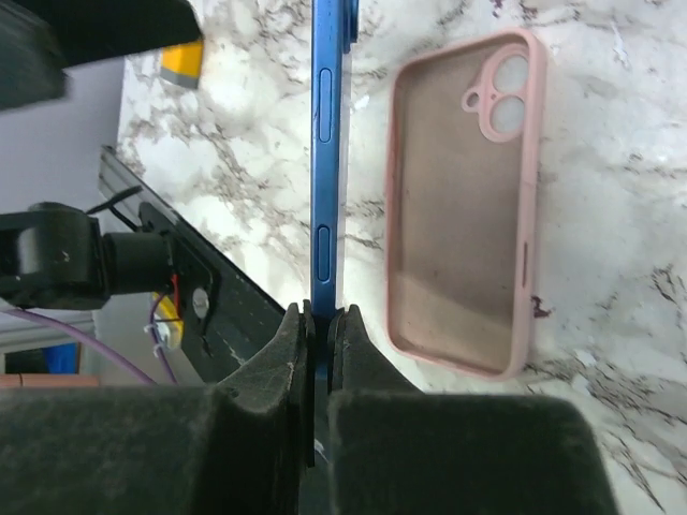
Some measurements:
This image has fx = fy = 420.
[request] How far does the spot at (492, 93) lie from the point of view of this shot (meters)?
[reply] around 0.190 m
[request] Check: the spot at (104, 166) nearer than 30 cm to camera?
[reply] no
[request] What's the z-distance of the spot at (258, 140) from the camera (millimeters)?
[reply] around 327 mm
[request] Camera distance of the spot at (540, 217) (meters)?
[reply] around 0.178 m
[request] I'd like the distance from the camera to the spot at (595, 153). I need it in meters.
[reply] around 0.162 m
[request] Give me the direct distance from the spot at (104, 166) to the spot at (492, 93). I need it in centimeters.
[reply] around 61.0 cm
